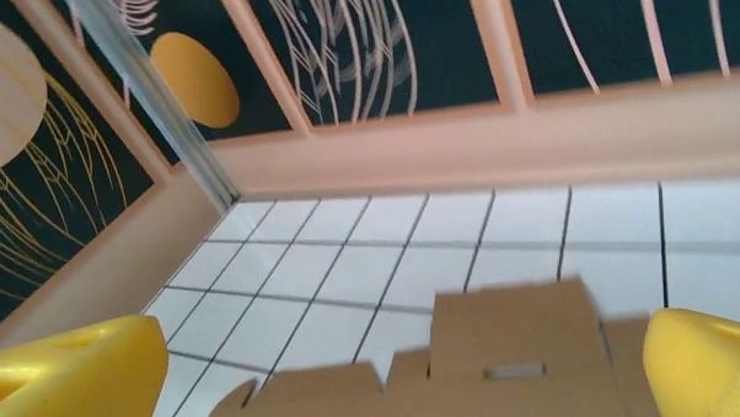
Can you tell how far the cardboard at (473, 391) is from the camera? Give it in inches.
17.5 in
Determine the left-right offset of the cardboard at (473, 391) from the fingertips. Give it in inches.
right 2.8 in
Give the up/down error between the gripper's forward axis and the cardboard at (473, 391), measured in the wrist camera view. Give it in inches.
down 12.4 in
